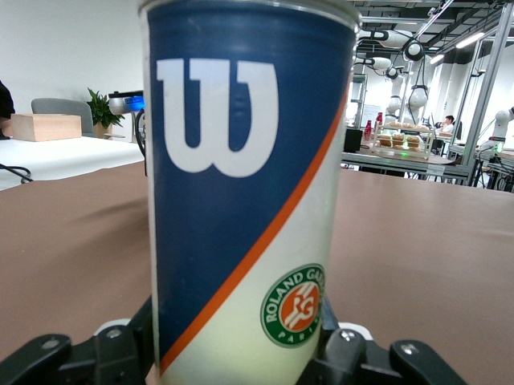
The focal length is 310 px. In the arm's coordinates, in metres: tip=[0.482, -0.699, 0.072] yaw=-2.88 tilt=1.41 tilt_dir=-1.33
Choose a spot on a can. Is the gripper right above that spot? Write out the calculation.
Can: at (246, 75)
Going straight down, the gripper lands: below the picture
Error right in the picture ≈ -0.002 m
Error up in the picture ≈ -0.069 m (as if seen from straight overhead; perspective puts the point's pixel above the landing spot)
Picture right, in the arm's axes = (cos(yaw), sin(yaw)) = (cos(-2.88), sin(-2.88)) = (-0.966, -0.259)
Picture up, in the arm's axes = (-sin(yaw), cos(yaw)) = (0.259, -0.966)
Move = error right × picture right + error up × picture up = -0.002 × (-0.966, -0.259) + (-0.069) × (0.259, -0.966) = (-0.016, 0.067) m
New position = tip + move = (0.482, -0.699) + (-0.016, 0.067) = (0.466, -0.632) m
Length of the move = √((-0.016)² + 0.067²) = 0.069 m
Lined up (within 0.02 m)? 0.069 ≥ 0.02, so no
